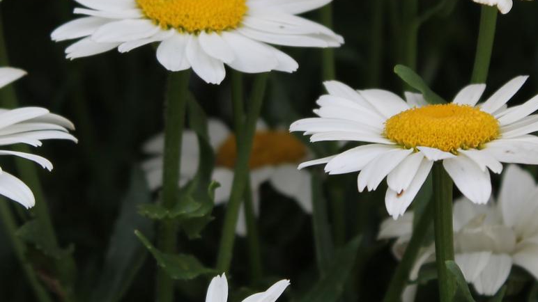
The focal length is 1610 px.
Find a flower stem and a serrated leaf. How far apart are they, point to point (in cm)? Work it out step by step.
Flower stem: pixel (171, 178), depth: about 37.9 cm
Serrated leaf: pixel (177, 262), depth: about 37.2 cm
Difference in the image plane: about 1.9 cm
Depth difference = 37.9 - 37.2 = 0.7 cm
Straight-line distance = sqrt(difference in the image plane^2 + depth difference^2) = sqrt(1.9^2 + 0.7^2) = 2.0 cm
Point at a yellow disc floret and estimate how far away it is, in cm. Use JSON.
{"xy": [442, 127], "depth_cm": 33.2}
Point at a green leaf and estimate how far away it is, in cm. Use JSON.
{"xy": [122, 248], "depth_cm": 41.9}
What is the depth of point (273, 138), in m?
0.460
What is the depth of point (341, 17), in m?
0.546
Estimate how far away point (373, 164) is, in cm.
33.1
